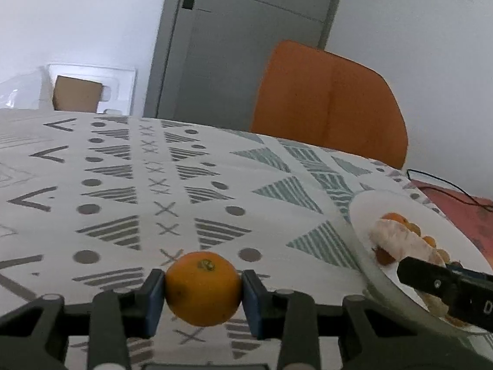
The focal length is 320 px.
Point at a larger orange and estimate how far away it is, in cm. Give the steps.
Location: (202, 283)
Edges: (203, 251), (203, 326)
Apparent size = 326 - 251 = 75 px
Actual size: about 3.5 cm
Depth = focal length * actual size / apparent size = 320 * 3.5 / 75 = 14.9 cm
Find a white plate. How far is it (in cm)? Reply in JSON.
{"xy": [369, 205], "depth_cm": 31.7}
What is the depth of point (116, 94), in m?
1.55
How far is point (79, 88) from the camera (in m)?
1.48
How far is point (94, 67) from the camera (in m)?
1.47
